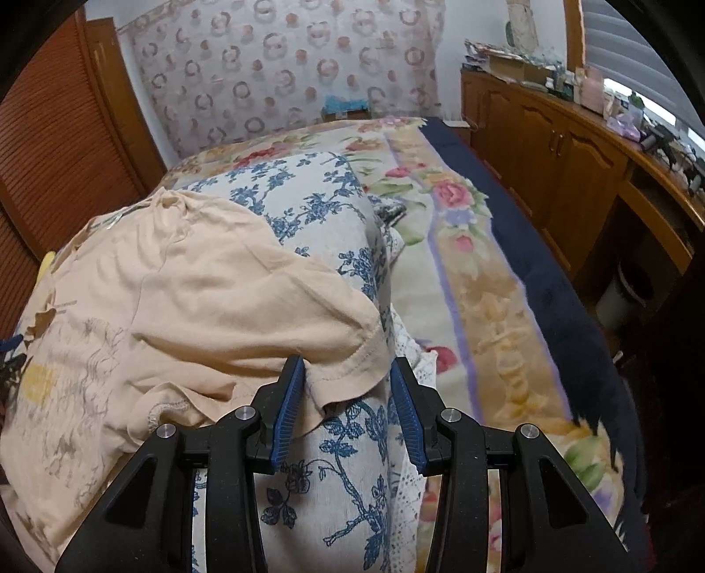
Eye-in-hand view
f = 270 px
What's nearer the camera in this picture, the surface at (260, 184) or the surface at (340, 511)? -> Going with the surface at (340, 511).
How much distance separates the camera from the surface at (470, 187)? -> 66.1 cm or so.
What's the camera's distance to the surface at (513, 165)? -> Roughly 114.3 cm from the viewpoint.
